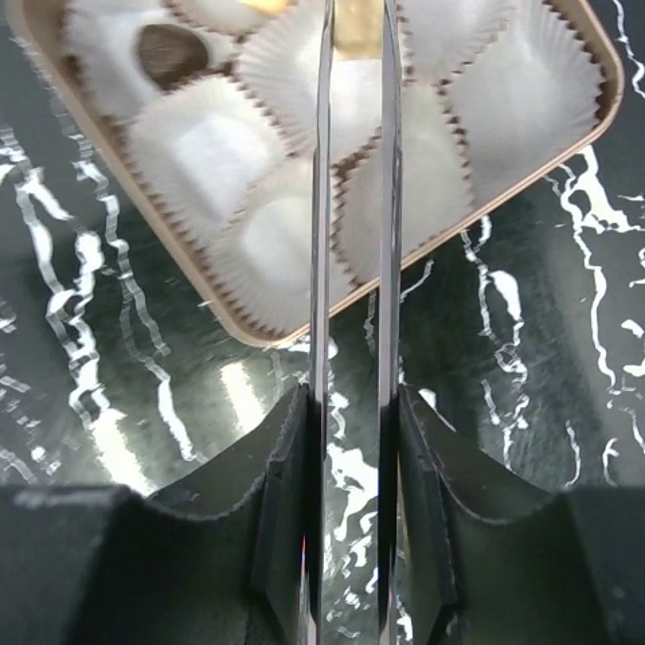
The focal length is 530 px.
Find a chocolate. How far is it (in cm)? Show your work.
Position in the image: (172, 53)
Edges: (141, 67), (196, 35)
Apparent size = sqrt((196 - 141)^2 + (67 - 35)^2) = 64 px
Real size: about 3.1 cm
Depth = focal length * real size / apparent size = 530 * 3.1 / 64 = 25.7 cm
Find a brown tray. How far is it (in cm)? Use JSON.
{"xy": [35, 19], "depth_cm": 21.8}
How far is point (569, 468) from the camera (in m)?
0.28
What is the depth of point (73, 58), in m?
0.24
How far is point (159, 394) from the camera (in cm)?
30.0
